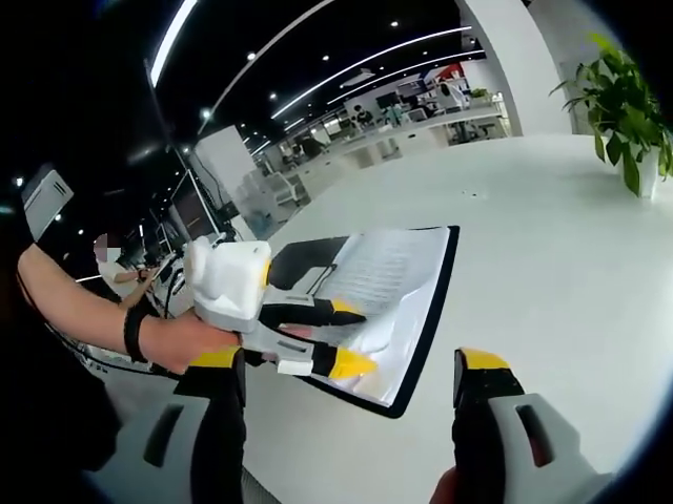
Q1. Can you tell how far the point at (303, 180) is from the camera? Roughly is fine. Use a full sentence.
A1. Measured from the camera, the point at (303, 180) is 300cm away.

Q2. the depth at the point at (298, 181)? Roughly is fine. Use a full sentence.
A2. The depth of the point at (298, 181) is 325cm.

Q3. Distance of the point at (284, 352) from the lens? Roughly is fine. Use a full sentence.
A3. The photo places the point at (284, 352) at a depth of 18cm.

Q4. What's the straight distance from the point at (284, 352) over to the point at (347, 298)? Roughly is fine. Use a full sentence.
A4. The point at (284, 352) and the point at (347, 298) sit about 16cm from each other.

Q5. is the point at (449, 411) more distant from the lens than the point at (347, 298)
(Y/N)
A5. N.

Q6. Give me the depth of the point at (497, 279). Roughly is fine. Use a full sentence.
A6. The distance between the camera and the point at (497, 279) comes out to 23cm.

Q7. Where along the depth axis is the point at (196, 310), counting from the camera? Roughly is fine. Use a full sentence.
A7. Seen from the camera, the point at (196, 310) lies at a depth of 17cm.

